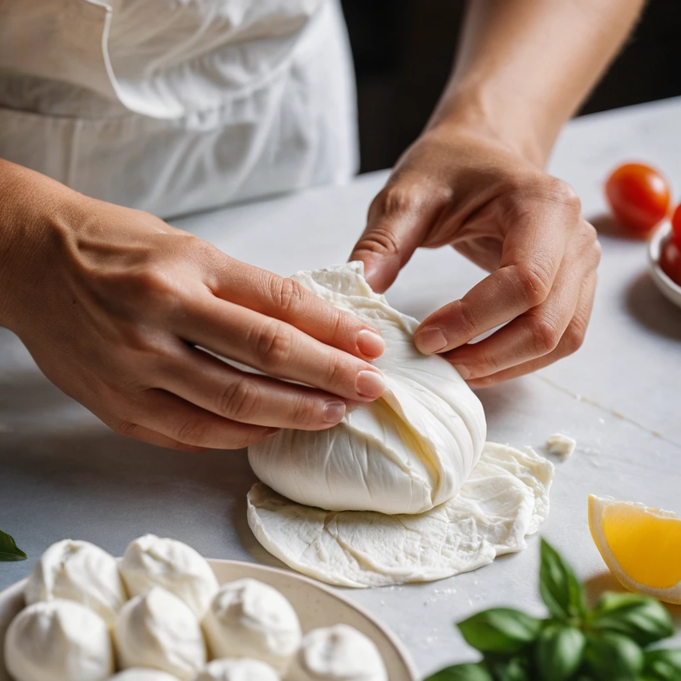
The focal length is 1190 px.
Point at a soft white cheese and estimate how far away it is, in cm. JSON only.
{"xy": [411, 538], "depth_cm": 49.5}
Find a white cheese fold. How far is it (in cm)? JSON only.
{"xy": [384, 429], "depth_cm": 49.7}
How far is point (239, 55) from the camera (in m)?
0.672
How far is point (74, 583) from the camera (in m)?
0.389
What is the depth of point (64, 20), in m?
0.583
